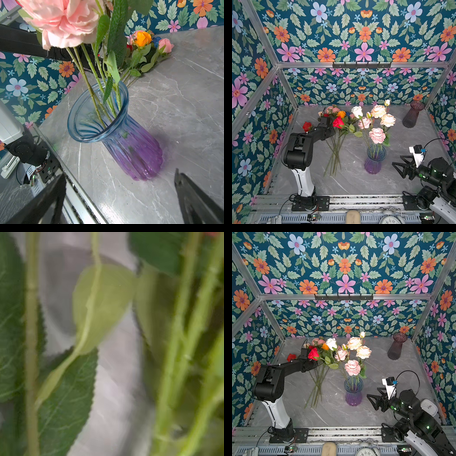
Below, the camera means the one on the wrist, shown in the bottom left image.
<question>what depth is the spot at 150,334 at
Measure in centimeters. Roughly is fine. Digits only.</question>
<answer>13</answer>
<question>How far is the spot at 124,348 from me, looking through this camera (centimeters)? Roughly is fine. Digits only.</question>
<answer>13</answer>
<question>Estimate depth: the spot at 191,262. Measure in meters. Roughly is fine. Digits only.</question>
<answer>0.13</answer>
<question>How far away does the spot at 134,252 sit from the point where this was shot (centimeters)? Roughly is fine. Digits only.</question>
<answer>14</answer>
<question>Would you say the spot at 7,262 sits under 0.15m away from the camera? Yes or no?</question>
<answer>Yes.</answer>
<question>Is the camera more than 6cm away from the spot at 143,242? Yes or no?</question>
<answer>Yes.</answer>
